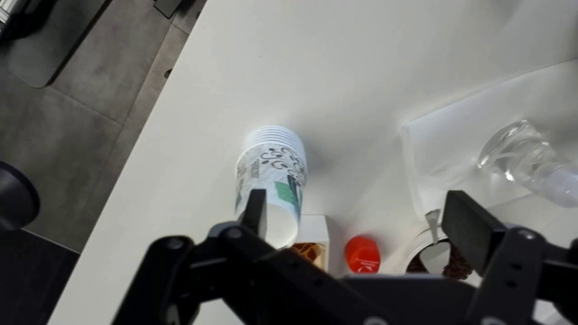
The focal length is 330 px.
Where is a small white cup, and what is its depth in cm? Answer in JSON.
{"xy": [272, 163], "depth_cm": 35.2}
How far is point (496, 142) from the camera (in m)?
0.45
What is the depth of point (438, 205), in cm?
49.4
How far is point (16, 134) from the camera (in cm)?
131.3
